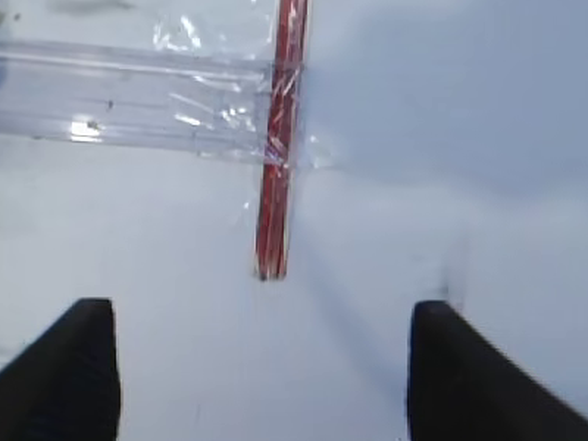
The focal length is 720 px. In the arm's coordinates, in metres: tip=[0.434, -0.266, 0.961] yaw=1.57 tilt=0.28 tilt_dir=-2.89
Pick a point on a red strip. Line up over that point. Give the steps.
Red strip: pixel (278, 230)
Where the gripper would land: (289, 202)
Offset right in the picture ≈ -0.004 m
Offset up in the picture ≈ -0.011 m
Picture right, in the arm's axes = (cos(yaw), sin(yaw)) = (cos(1.57), sin(1.57)) = (0.001, 1.000)
Picture up, in the arm's axes = (-sin(yaw), cos(yaw)) = (-1.000, 0.001)
Move = offset right · picture right + offset up · picture up = -0.004 · (0.001, 1.000) + (-0.011) · (-1.000, 0.001) = (0.011, -0.004) m
Target = tip + move = (0.434, -0.266) + (0.011, -0.004) = (0.445, -0.270) m
Length of the move = √(0.011² + (-0.004)²) = 0.012 m
Lined up before the move (within 0.02 m)? 0.012 < 0.02, so yes
